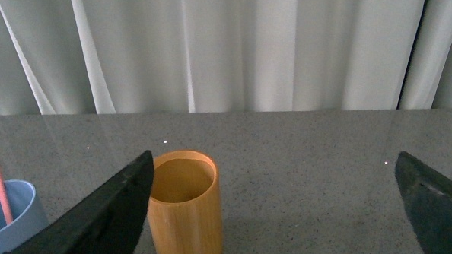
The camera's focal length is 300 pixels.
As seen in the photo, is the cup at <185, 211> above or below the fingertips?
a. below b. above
a
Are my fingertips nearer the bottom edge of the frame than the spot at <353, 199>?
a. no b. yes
a
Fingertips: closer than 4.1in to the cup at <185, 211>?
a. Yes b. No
b
